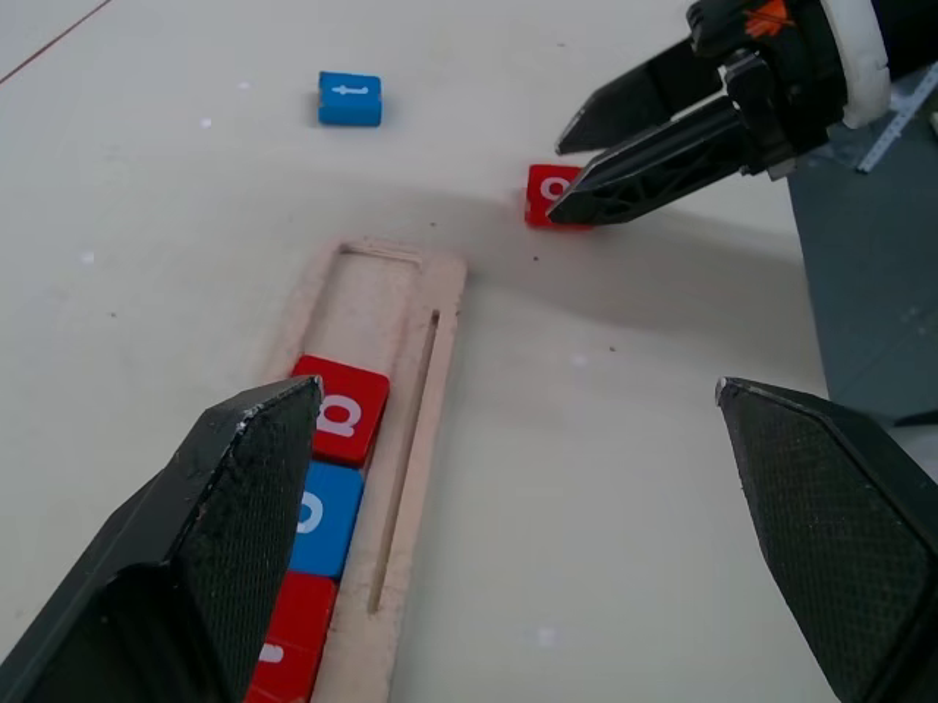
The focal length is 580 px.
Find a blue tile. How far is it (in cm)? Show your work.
Location: (333, 486)
Edges: (314, 575), (338, 466)
Size in pixels = sqrt((338 - 314)**2 + (575 - 466)**2) = 112 px
True size ~ 3.0 cm
Depth = focal length * true size / size in pixels = 580 * 3.0 / 112 = 15.5 cm
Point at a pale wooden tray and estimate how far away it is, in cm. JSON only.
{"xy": [373, 306], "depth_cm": 21.3}
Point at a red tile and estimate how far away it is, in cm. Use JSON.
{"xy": [548, 179], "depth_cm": 25.0}
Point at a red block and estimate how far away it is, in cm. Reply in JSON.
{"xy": [353, 391], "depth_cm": 18.2}
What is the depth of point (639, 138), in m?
0.22
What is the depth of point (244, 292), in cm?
21.1
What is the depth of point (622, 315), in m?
0.23
